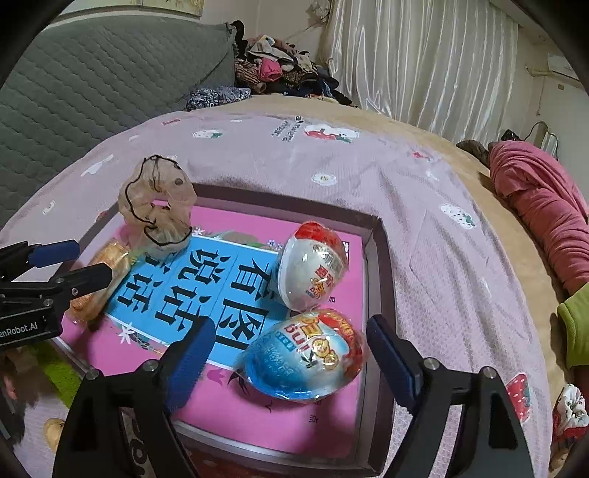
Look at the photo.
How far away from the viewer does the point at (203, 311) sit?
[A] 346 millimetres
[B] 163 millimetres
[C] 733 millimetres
B
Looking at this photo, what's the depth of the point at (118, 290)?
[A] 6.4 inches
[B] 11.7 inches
A
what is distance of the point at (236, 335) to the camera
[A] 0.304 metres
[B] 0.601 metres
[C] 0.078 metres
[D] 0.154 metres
D
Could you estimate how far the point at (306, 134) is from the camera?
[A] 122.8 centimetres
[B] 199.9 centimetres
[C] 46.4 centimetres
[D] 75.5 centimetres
C
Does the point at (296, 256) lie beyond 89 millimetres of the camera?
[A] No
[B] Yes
B
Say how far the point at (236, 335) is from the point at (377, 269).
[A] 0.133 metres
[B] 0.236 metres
A
